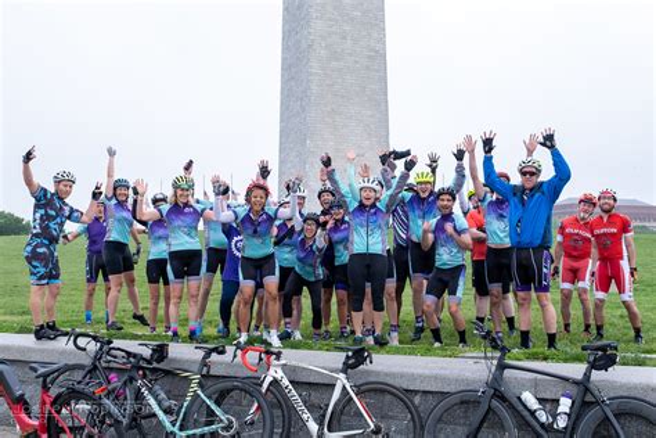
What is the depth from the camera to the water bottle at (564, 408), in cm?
509.4
